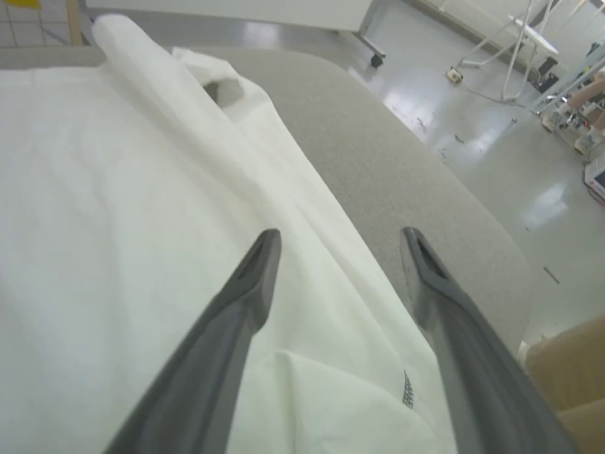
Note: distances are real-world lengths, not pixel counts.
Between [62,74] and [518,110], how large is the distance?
258.4 cm

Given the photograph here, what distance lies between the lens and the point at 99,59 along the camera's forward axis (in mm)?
281

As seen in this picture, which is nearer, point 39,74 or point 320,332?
point 320,332

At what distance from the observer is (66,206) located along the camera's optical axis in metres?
0.18

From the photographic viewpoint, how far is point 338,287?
0.727ft

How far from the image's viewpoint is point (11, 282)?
15.4cm

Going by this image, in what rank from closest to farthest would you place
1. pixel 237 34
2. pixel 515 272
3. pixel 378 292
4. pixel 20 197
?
pixel 20 197 < pixel 378 292 < pixel 515 272 < pixel 237 34

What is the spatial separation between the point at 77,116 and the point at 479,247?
38.5cm

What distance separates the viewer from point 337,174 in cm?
29.4

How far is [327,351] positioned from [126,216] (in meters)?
0.15

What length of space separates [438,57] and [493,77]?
0.64 meters

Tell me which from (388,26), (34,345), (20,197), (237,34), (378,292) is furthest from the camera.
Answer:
(388,26)

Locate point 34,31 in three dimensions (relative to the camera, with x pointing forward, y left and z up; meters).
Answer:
(0.622, 0.542, 0.394)

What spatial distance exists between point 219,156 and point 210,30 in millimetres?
1112

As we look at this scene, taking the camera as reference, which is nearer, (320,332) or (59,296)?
(59,296)

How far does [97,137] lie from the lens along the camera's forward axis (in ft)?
0.72

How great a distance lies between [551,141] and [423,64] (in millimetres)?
1074

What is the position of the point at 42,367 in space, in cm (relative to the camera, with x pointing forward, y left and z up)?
(14.1, 11.3, -6.2)

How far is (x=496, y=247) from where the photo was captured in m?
0.34

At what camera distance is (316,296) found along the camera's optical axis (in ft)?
0.69

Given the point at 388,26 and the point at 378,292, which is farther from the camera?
the point at 388,26

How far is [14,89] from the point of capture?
0.22 metres

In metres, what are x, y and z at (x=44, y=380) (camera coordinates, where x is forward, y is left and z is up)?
(0.139, 0.111, -0.066)
